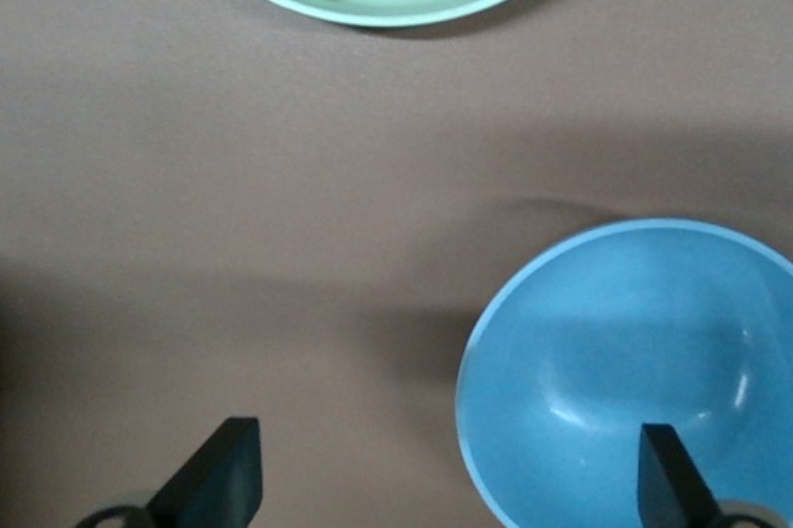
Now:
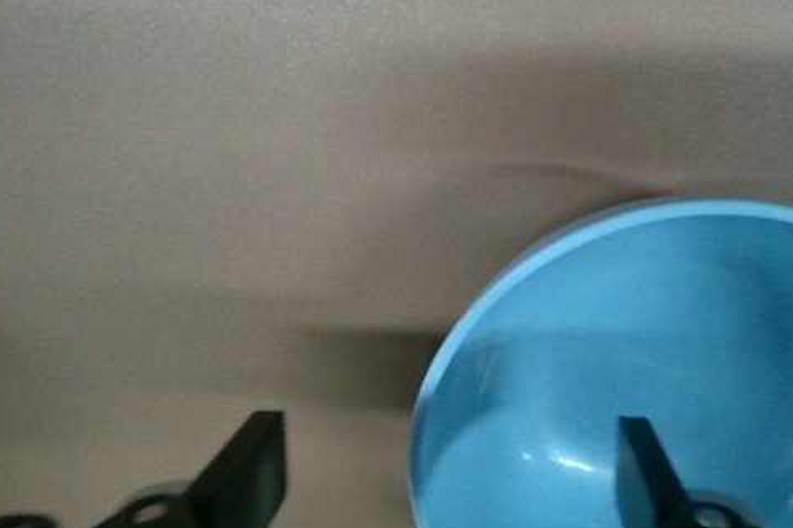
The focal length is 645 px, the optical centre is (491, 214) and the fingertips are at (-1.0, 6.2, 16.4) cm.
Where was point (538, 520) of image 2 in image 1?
[545, 456]
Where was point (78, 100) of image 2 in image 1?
[218, 149]
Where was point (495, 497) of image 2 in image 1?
[513, 436]
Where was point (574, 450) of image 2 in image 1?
[572, 407]
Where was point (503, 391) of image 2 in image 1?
[520, 361]
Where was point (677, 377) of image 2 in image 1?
[646, 352]
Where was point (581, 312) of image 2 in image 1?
[576, 303]
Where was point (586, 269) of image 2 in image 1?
[580, 272]
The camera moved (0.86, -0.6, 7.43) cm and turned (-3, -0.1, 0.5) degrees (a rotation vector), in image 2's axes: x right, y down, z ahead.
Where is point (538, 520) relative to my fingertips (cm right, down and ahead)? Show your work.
Same point in image 1: (545, 456)
Lens distortion: small
Corrected for the turn = (545, 456) rotated by (3, 0.1, -0.5) degrees = (547, 418)
Disparity in y = 418 - 520 = -102 px
Pixels from centre = 418 - 214 = 204 px
Depth = (focal length × move down - pixels from centre × move ahead) / disparity = (645 × (-0.6) - 204 × 7.43) / (-102) = (-387 - 1515.72) / (-102) = -1902.72 / (-102) = 18.7 cm
Right of the camera = (x - centre x) × depth / focal length = (538 - 491) × 18.7 / 645 = 1.4 cm
Down from the camera = (y - centre y) × depth / focal length = (520 - 214) × 18.7 / 645 = 8.9 cm
Offset = (right, down, depth) - fingertips = (1.4, 8.9, 18.7) - (-1.0, 6.2, 16.4) = (2.4, 2.7, 2.3) cm
Between the fingers? no
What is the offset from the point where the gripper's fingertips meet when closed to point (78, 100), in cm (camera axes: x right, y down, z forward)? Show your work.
Same point in image 1: (218, 149)
Lens distortion: small
Corrected for the turn = (218, 149) rotated by (3, 0.1, -0.5) degrees = (217, 117)
Disparity in x = 217 - 78 = 139 px
Pixels from centre = 217 - 491 = -274 px
Depth = (focal length × move right - pixels from centre × move ahead) / disparity = (645 × 0.86 - (-274) × 7.43) / 139 = (554.7 - (-2035.82)) / 139 = 2590.52 / 139 = 18.6 cm
Right of the camera ≈ -12.0 cm
Down from the camera ≈ -3.4 cm
Offset = (right, down, depth) - fingertips = (-12.0, -3.4, 18.6) - (-1.0, 6.2, 16.4) = (-11.0, -9.6, 2.2) cm
Between the fingers? no
